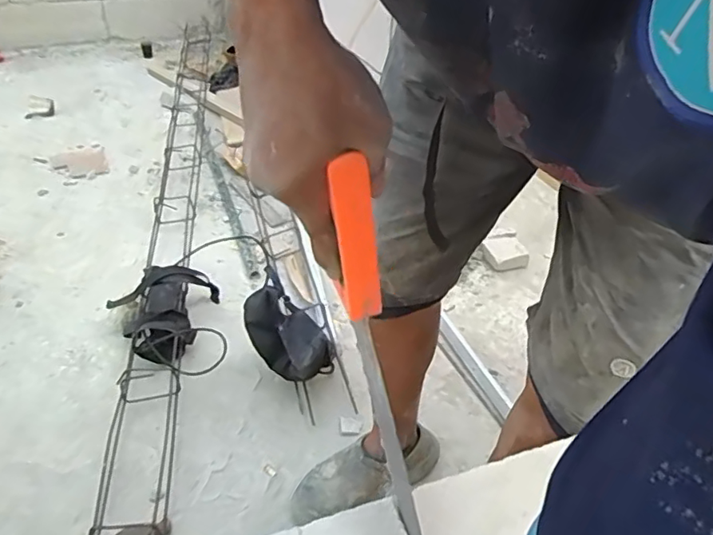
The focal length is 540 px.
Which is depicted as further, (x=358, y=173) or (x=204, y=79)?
(x=204, y=79)

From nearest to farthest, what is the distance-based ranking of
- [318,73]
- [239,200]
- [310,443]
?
[318,73], [310,443], [239,200]

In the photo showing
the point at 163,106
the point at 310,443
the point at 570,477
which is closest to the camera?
the point at 570,477

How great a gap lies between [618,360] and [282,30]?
40.1 centimetres

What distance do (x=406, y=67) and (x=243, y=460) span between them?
808mm

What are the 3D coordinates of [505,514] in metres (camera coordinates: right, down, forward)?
(0.118, 0.196, 0.431)

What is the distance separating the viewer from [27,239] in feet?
5.210

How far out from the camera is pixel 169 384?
1114 mm

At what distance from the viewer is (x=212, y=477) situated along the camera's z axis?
1.017 metres

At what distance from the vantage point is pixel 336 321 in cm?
133.4

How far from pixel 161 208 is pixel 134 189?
29.1cm

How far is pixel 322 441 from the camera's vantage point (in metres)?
1.077

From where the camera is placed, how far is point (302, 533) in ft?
1.389

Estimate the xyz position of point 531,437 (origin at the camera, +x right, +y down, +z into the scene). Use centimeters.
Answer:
(20.6, 20.0, 63.9)

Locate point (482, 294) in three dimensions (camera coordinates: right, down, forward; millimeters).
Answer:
(338, 72, 1456)

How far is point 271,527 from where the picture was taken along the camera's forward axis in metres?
0.939

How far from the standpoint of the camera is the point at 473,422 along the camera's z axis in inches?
44.16

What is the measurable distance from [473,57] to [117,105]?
2.402m

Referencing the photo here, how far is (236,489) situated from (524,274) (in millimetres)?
952

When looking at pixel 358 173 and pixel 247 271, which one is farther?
pixel 247 271

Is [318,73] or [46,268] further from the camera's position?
[46,268]

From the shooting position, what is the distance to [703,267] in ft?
1.442

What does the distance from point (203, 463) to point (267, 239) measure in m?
0.695
